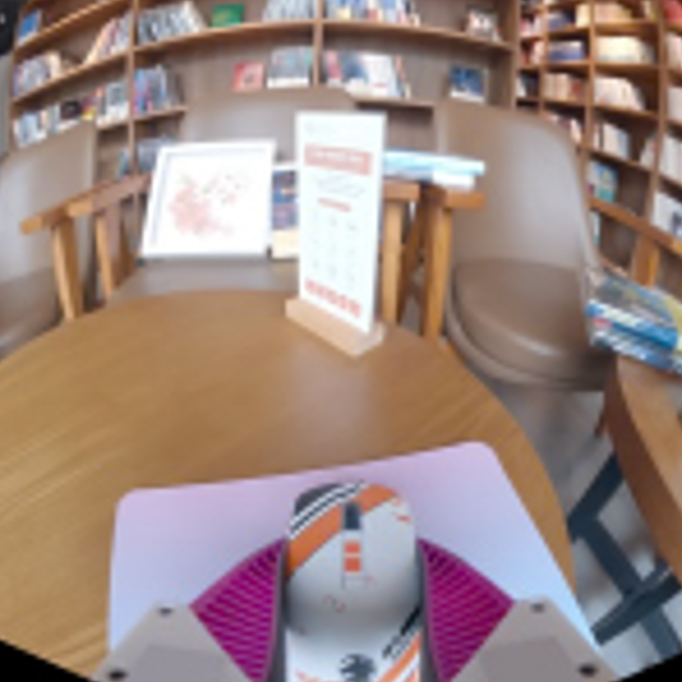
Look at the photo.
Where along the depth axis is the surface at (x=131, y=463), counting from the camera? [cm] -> Approx. 25.5 cm.
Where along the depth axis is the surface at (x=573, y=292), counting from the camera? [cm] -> Approx. 78.6 cm.
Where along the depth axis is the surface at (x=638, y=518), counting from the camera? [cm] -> Approx. 73.8 cm.
